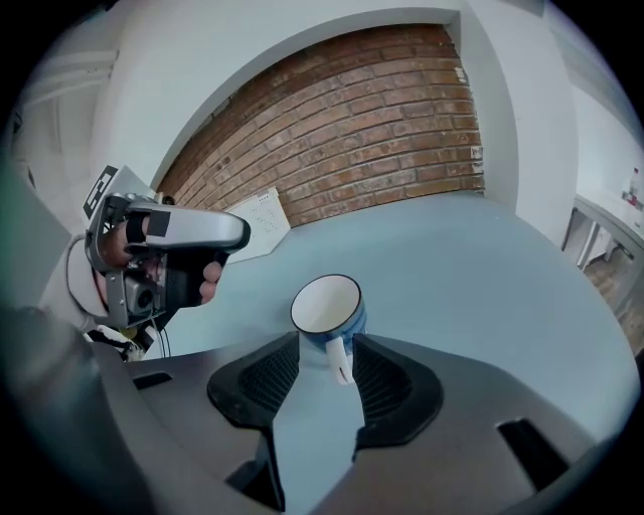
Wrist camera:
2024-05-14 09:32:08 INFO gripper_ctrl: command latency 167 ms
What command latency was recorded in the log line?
The recorded command latency was 167 ms.
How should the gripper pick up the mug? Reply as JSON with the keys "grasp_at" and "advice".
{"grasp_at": "handle", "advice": "Close the jaws gently around the handle and lift straight up, keeping the mug level."}
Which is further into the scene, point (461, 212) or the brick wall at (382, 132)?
The brick wall at (382, 132)
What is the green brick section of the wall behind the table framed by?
The bricks are reddish-brown, not green; a white arch frames them.
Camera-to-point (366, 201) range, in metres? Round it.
0.59 meters
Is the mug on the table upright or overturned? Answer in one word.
Upright
